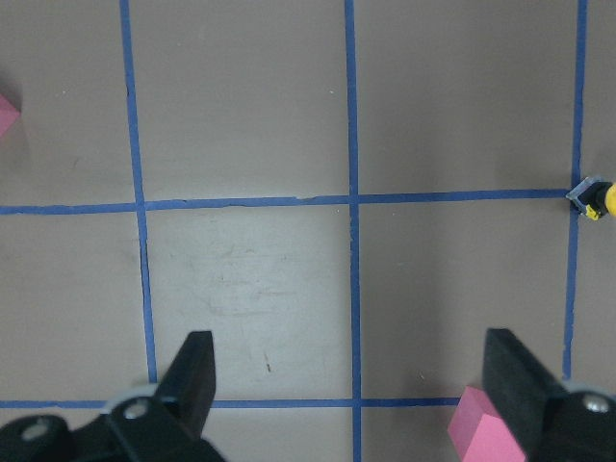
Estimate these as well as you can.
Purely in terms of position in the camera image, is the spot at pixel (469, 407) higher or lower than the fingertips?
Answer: Lower
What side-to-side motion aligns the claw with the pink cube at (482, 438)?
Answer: 6.0in right
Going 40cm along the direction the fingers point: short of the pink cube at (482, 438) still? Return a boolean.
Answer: False
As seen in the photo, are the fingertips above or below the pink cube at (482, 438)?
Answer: Above
